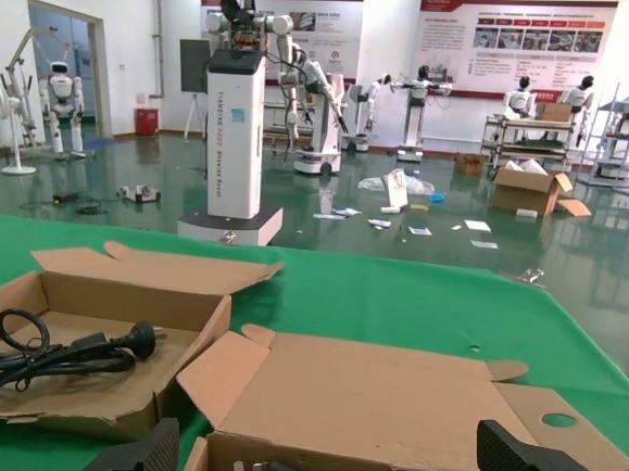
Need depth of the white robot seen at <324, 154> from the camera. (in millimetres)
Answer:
5047 mm
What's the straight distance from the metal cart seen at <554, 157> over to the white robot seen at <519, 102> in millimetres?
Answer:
865 mm
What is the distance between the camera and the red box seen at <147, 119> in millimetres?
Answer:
7151 mm
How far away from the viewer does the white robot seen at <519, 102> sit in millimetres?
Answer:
5571 mm
